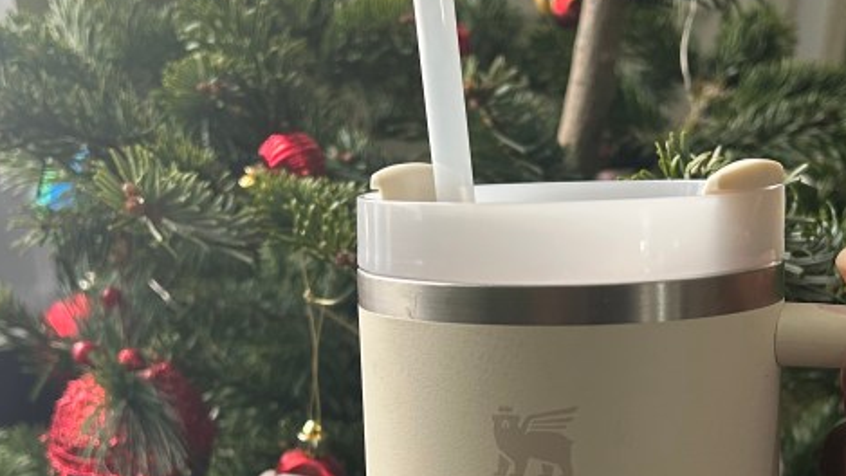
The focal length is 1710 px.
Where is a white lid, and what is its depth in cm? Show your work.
Location: (574, 231)
Endpoints: (358, 242), (783, 224)
Apparent span = √((783 - 358)² + (242 - 224)²) = 425 px
Real span ≈ 10.0 cm
Depth = focal length · real span / apparent span = 1710 · 10.0 / 425 = 40.2 cm
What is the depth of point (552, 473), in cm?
40.1
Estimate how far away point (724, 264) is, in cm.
40.8
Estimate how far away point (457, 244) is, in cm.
40.3
